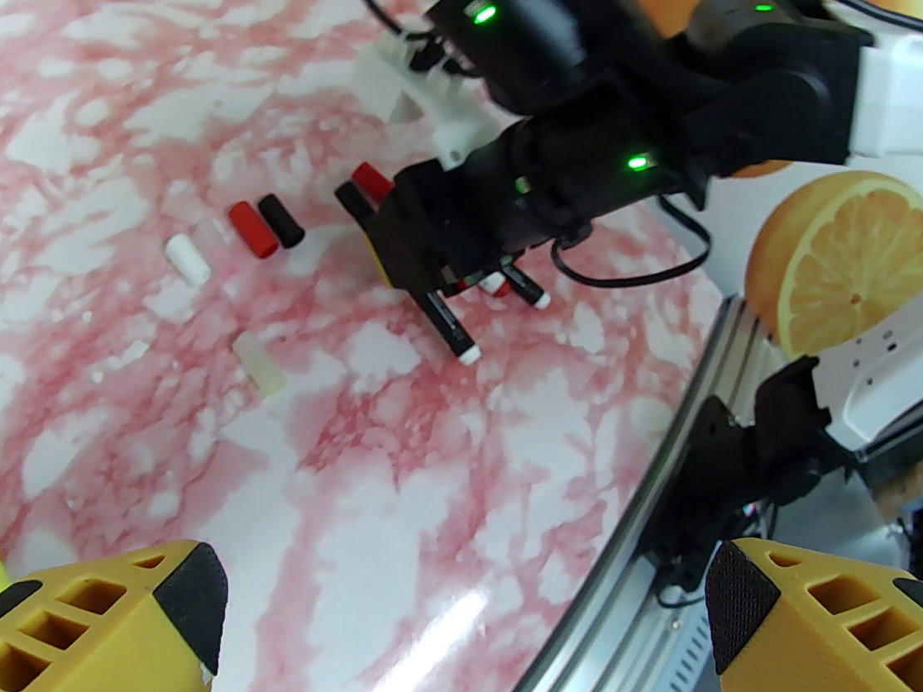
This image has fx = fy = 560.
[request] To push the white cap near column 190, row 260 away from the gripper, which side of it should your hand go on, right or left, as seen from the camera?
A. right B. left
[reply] A
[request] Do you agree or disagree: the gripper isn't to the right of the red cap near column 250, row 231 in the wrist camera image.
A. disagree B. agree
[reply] A
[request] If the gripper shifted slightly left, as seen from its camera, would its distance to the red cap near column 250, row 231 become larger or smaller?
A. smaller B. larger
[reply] A
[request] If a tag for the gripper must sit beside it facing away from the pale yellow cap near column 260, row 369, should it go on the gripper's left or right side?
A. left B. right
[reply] B
